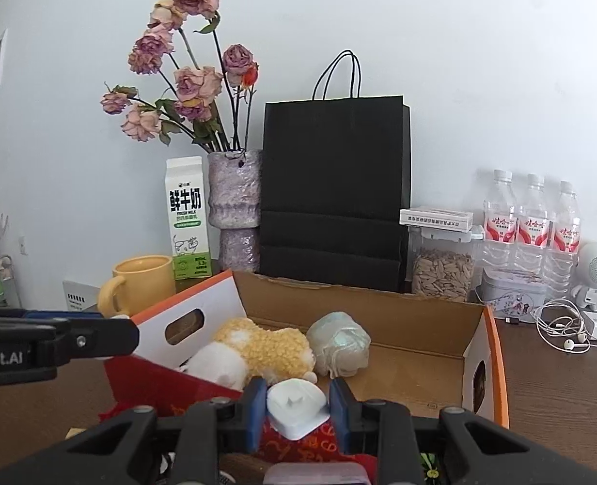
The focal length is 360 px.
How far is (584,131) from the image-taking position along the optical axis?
1.555 feet

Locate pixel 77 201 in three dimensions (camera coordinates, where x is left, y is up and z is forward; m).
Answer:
(0.736, 0.166, 1.049)

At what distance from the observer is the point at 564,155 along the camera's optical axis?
0.501 metres

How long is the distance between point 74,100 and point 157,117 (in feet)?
2.196

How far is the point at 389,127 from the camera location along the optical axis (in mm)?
521

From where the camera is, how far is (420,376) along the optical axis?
0.338m

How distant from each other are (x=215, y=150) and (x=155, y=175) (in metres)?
0.304

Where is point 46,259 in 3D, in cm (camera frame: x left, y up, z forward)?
(103.2, -2.8, 121.9)

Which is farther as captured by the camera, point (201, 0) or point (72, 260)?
point (72, 260)

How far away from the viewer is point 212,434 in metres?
0.071

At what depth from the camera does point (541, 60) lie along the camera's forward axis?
483mm

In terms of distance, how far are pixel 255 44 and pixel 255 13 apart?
83mm

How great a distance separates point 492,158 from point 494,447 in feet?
2.005

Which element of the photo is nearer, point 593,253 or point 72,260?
point 593,253

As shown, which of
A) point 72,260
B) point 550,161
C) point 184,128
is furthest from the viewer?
point 72,260

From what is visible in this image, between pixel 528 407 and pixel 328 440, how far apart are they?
0.744ft

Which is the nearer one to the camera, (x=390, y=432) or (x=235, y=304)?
(x=390, y=432)

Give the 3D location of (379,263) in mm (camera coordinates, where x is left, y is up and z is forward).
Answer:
(-129, -32, 566)

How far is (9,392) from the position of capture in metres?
0.284

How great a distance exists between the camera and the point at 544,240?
504 mm

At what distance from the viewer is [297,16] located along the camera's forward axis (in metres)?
0.652

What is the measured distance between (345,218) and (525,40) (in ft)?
1.608

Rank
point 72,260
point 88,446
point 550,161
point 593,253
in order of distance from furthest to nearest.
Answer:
point 72,260 > point 550,161 > point 593,253 > point 88,446
